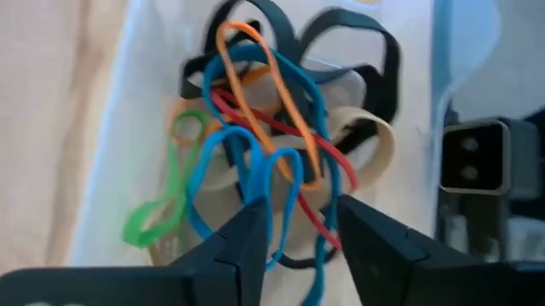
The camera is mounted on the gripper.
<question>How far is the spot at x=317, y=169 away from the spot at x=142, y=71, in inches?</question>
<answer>I get 4.2 inches.</answer>
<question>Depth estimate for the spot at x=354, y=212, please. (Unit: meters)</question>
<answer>0.087 meters from the camera.</answer>
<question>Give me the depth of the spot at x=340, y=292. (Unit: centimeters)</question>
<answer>It's 17.0 centimeters away.</answer>
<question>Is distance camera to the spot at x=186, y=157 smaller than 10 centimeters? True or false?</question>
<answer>false</answer>
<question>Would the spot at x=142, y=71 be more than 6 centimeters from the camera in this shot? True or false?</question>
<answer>true</answer>
